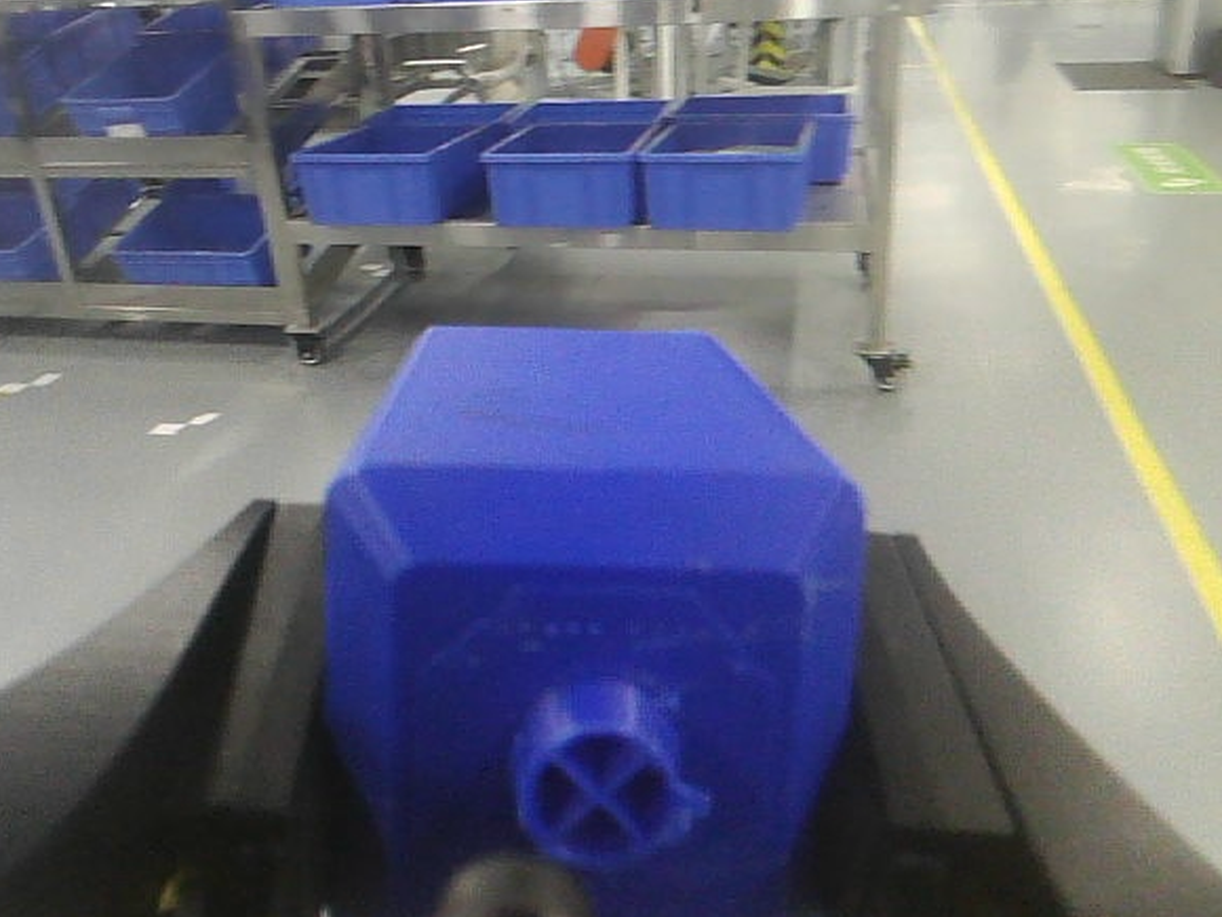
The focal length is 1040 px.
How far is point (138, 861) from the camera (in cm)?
7.1
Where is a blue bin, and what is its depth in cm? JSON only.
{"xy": [557, 173], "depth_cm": 225.9}
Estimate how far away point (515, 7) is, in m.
2.218
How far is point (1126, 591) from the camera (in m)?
1.642
